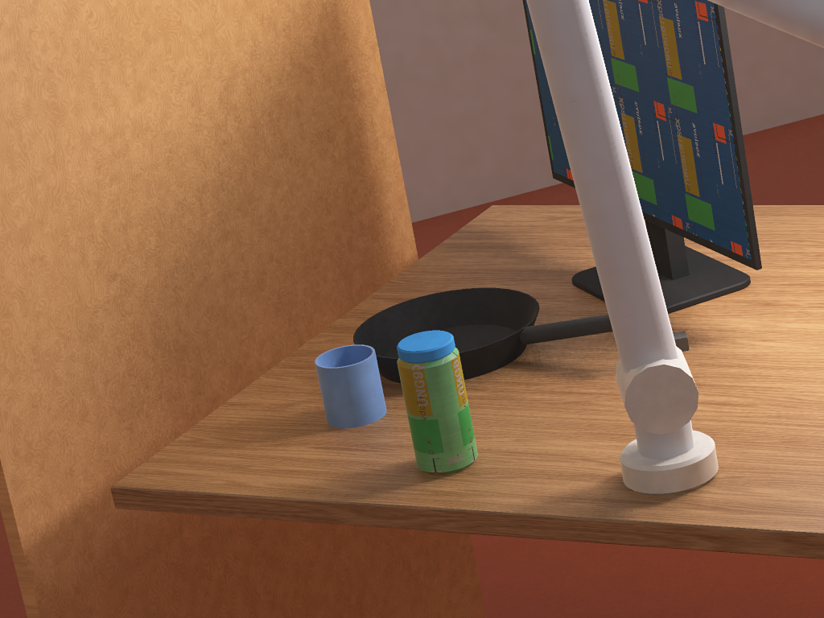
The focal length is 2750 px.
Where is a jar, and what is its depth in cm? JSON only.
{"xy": [436, 402], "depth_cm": 309.3}
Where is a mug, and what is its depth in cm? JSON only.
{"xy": [351, 386], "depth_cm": 329.8}
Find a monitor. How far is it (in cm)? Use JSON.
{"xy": [673, 141], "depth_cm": 342.8}
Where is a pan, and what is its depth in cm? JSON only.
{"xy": [474, 326], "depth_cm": 356.4}
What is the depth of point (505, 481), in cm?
307.9
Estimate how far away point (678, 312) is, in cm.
348.7
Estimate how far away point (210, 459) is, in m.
3.304
